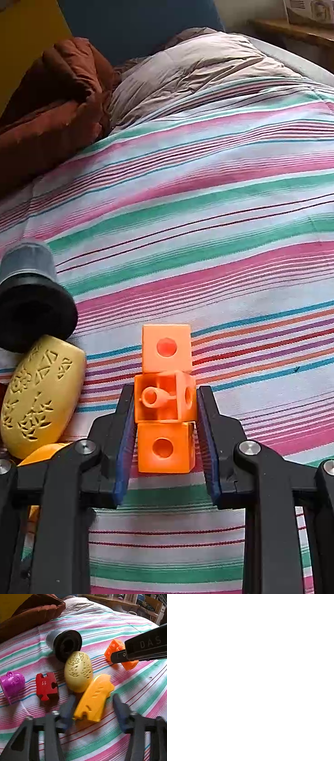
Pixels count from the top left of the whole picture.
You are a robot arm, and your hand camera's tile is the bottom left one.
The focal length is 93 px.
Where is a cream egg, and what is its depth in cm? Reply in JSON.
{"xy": [78, 674], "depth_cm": 11.7}
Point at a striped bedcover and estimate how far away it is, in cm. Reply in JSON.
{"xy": [141, 686], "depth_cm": 14.6}
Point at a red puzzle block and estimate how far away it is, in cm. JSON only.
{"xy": [46, 686], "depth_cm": 11.3}
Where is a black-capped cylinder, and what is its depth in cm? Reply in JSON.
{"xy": [65, 644], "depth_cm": 13.6}
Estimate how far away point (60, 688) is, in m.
0.129
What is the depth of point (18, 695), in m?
0.107
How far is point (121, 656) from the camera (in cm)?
13.0
